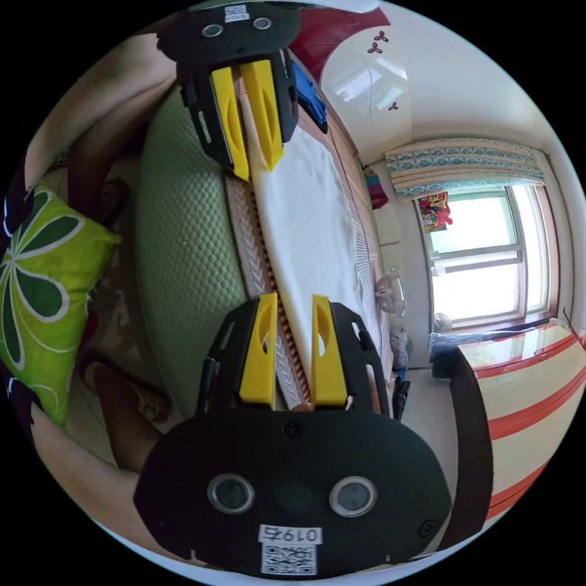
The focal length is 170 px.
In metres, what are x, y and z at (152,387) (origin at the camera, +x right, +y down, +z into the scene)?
(-0.559, 0.358, 0.487)

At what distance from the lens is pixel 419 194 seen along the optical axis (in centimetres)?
181.6

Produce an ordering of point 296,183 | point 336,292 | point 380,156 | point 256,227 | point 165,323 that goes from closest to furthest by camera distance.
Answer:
1. point 165,323
2. point 256,227
3. point 296,183
4. point 336,292
5. point 380,156

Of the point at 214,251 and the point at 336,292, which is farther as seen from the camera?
the point at 336,292

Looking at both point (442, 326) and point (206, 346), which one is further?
point (442, 326)

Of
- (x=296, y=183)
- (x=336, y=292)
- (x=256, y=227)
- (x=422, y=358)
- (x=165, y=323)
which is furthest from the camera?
(x=422, y=358)

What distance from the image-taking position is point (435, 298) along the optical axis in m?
2.32

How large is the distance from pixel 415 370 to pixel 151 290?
3608 millimetres

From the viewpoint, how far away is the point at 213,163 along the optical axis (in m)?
0.20

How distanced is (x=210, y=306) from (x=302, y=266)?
20.3cm

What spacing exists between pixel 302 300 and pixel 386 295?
124.5 centimetres

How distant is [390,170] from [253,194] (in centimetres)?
273.8

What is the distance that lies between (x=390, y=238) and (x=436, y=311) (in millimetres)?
1509

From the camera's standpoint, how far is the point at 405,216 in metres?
2.07

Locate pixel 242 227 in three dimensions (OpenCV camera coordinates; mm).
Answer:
(-75, -102, 232)

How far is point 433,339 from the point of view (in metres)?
1.88

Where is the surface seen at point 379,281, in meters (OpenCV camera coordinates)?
(0.794, -0.149, 1.460)

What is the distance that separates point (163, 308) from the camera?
198 millimetres

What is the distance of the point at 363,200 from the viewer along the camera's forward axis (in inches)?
59.30

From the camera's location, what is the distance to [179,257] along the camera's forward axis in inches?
7.45

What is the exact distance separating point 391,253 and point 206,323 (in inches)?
108.02

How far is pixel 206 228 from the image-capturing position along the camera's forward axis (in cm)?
19.9
